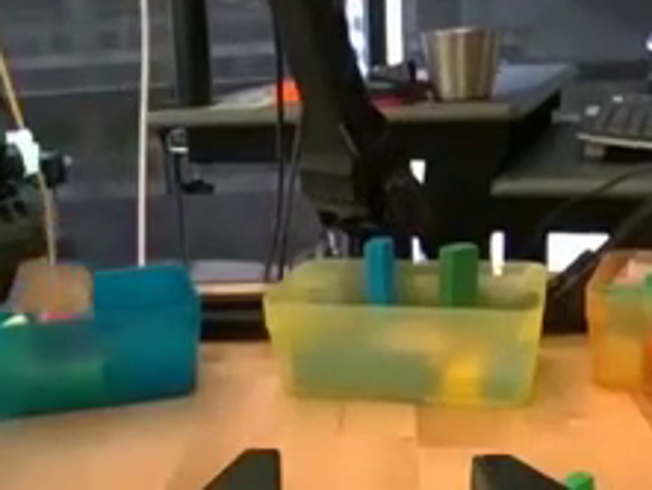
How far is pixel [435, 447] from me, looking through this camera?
56.8 centimetres
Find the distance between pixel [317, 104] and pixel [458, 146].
37.2 centimetres
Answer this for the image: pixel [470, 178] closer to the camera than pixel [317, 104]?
no
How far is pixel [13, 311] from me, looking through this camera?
63.1 centimetres
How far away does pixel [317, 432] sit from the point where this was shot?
59.2 centimetres
